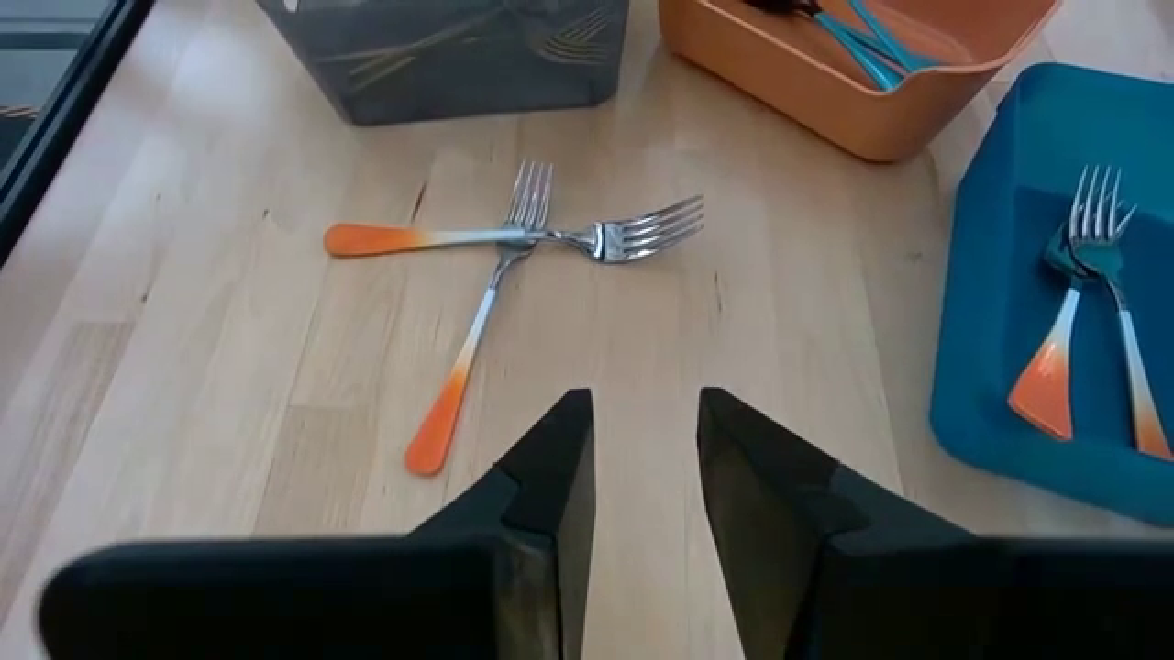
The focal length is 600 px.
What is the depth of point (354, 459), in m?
0.271
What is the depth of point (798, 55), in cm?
30.3
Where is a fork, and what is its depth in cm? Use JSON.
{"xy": [617, 241], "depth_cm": 31.4}
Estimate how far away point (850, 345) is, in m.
0.286
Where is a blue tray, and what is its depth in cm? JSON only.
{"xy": [1083, 118], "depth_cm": 28.5}
